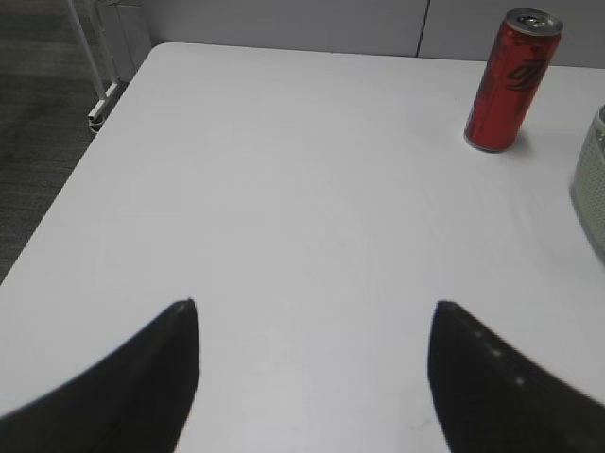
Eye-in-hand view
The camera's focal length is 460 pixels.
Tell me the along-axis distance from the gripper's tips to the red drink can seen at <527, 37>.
around 36.1 centimeters
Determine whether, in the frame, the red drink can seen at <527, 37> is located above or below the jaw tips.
above
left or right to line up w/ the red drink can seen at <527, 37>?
right
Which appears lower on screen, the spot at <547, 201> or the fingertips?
the fingertips
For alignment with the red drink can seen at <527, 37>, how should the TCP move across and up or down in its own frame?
20.1 centimeters right, 7.4 centimeters up
